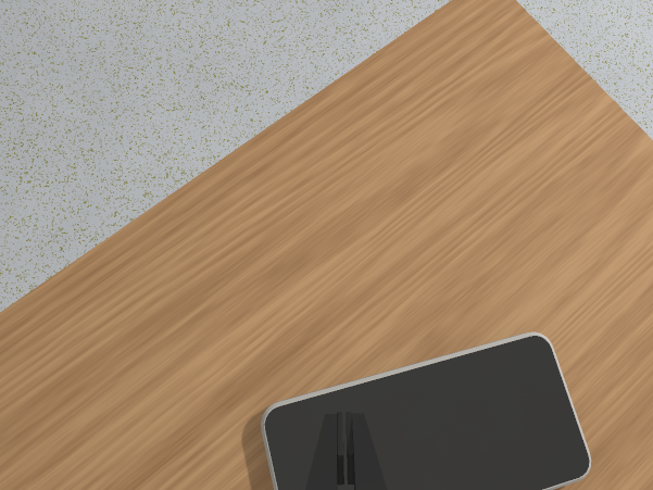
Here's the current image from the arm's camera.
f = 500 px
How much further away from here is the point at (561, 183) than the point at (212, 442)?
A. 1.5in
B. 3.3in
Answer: A
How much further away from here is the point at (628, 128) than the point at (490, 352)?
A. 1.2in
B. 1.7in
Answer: B
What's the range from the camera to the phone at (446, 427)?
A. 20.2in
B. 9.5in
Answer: B
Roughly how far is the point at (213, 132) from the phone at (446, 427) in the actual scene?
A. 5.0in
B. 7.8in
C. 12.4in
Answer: B
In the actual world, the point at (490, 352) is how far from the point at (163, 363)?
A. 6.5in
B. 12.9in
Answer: A
